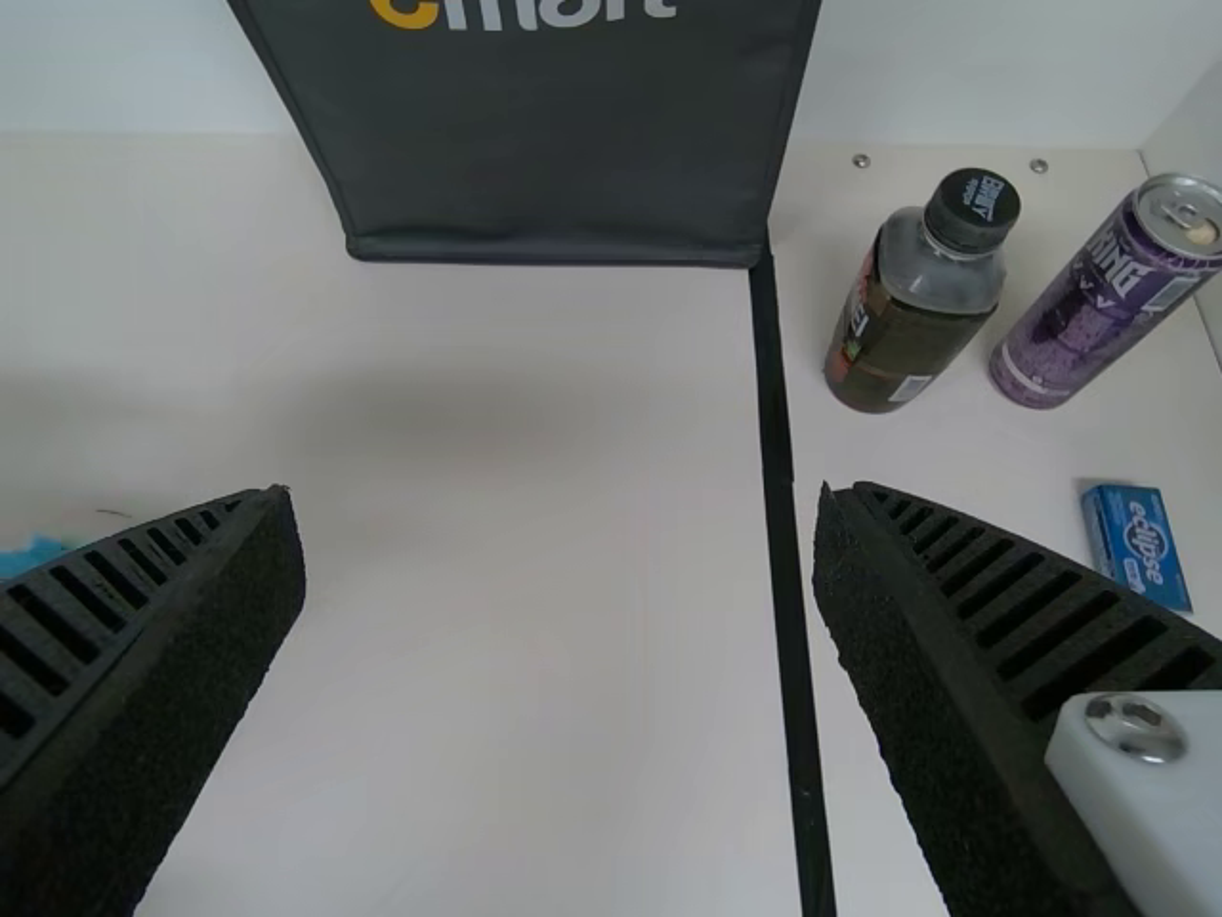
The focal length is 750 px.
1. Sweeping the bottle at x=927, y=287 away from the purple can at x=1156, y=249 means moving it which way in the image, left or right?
left
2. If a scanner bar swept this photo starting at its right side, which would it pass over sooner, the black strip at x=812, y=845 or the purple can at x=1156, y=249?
the purple can
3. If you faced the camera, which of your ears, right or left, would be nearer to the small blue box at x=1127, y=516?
left
